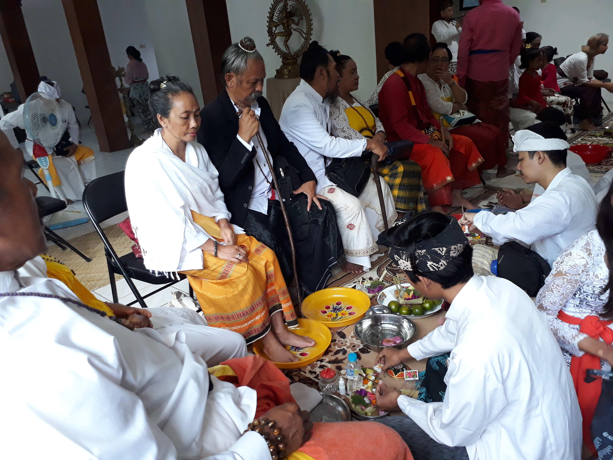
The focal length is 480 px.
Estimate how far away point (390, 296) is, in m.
2.399
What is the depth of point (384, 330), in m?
2.078
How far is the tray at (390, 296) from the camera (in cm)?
241.9
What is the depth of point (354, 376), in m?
1.815
